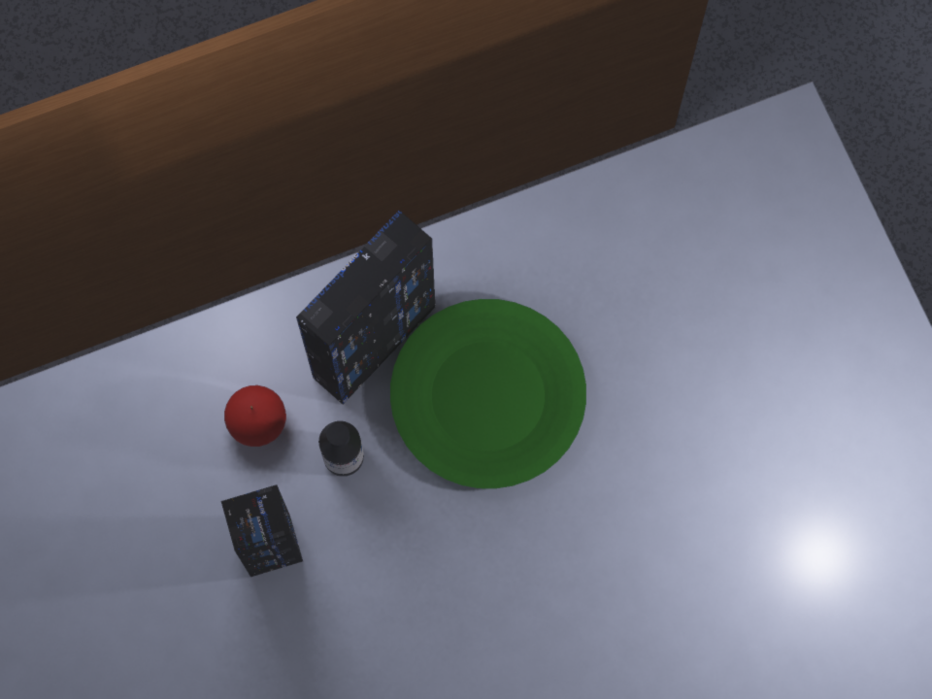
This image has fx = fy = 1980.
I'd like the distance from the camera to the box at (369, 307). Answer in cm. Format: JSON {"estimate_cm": 248}
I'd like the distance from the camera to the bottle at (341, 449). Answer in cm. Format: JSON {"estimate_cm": 260}
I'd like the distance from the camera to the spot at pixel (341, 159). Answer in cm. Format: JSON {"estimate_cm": 328}
